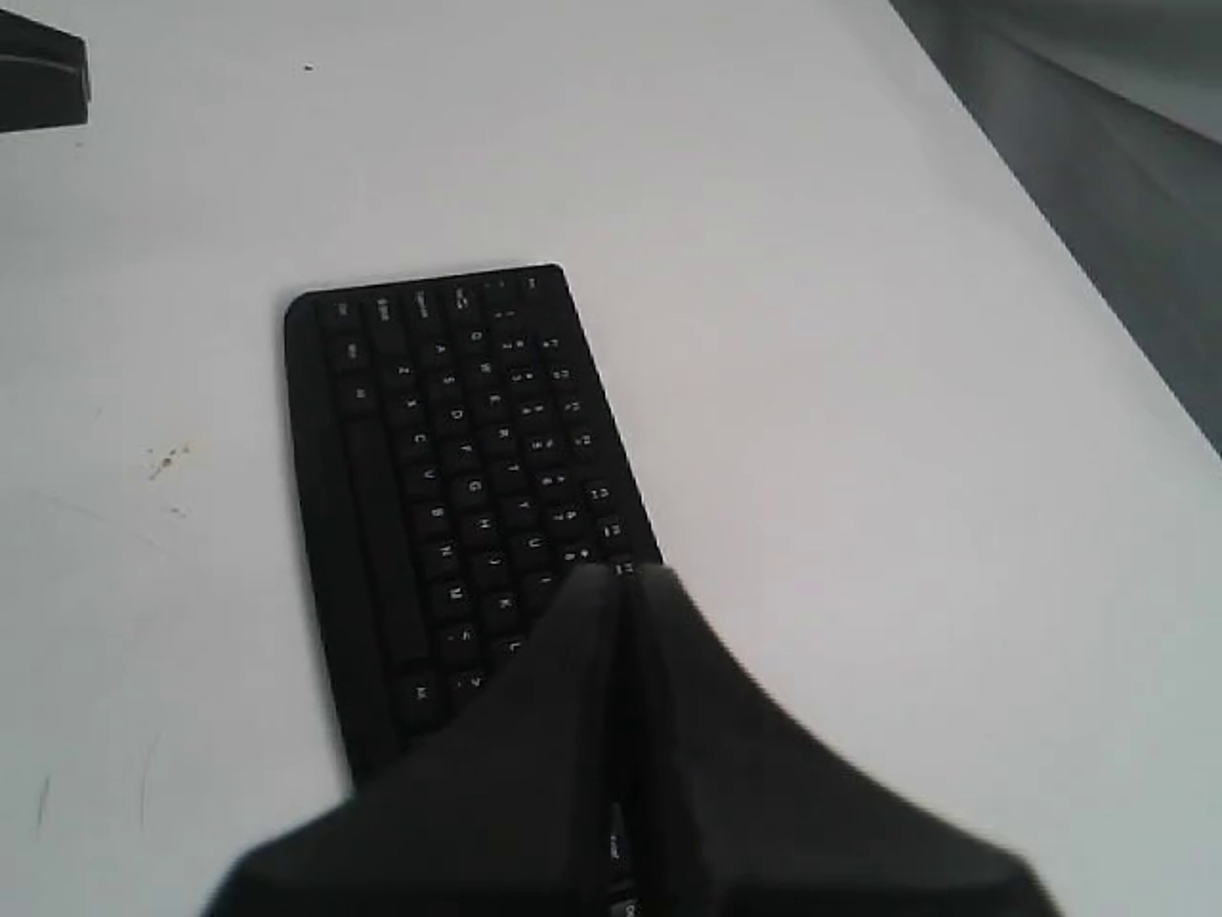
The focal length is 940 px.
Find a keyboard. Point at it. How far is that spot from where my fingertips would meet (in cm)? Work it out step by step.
Where the fingertips would meet: at (622, 684), depth ≈ 12.0 cm
Keyboard: at (464, 472), depth ≈ 42.7 cm
Forward = object depth - fingertip depth = 42.7 - 12.0 = 30.7 cm
Right of the fingertips ≈ -6.7 cm
Down from the fingertips ≈ -1.0 cm
Distance = √(forward² + right² + down²) = √(30.7² + (-6.7)² + (-1.0)²) = 31.4 cm
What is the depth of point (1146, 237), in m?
0.59
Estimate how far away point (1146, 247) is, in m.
0.59
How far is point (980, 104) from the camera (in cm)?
68.1
